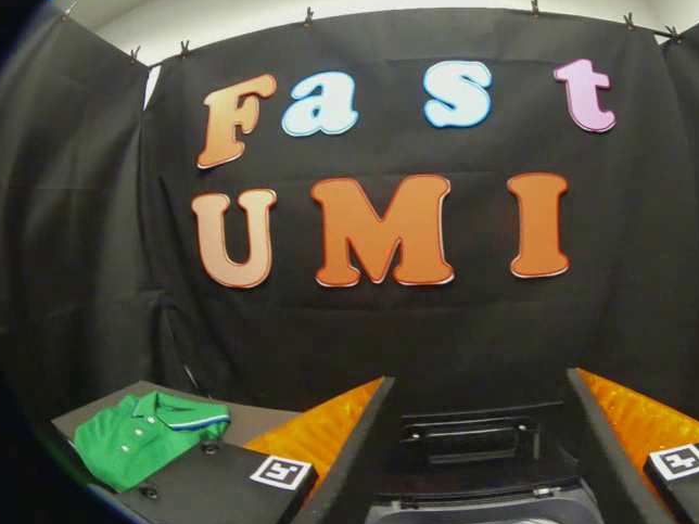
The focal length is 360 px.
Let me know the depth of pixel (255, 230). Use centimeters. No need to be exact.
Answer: About 108 cm.
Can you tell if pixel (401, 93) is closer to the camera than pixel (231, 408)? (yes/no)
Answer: No.
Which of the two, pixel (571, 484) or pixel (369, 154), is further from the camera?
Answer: Pixel (369, 154), I'd say.
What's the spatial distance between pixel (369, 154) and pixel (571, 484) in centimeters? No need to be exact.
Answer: I get 102 cm.
